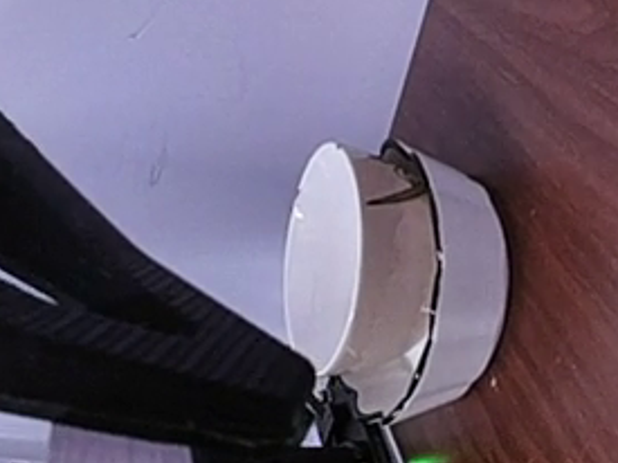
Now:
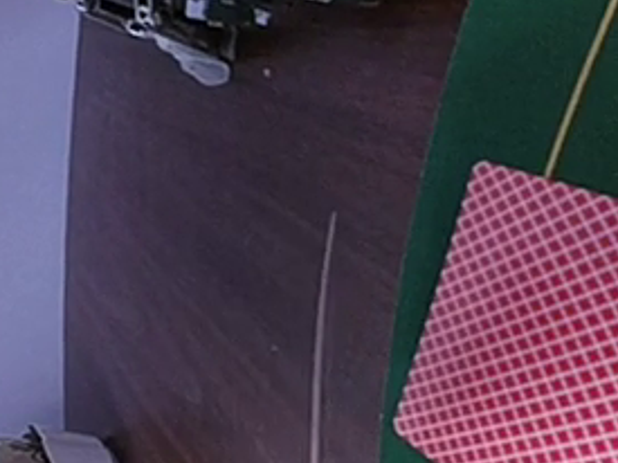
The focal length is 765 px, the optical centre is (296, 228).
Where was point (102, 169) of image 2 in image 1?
out of view
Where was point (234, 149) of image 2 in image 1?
out of view
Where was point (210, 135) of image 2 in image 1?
out of view
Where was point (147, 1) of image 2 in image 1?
out of view
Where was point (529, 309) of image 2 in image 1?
out of view
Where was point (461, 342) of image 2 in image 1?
out of view
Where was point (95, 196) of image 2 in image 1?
out of view
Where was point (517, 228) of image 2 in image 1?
out of view
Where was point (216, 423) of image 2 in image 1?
out of view
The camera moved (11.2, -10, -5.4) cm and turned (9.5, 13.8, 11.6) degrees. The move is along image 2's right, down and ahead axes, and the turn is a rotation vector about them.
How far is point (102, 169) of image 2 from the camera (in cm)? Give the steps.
Same point in image 1: out of view, so can't triangulate
Estimated depth ≈ 42.7 cm
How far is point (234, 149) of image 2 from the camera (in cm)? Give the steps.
Same point in image 1: out of view, so can't triangulate
Estimated depth ≈ 27.1 cm
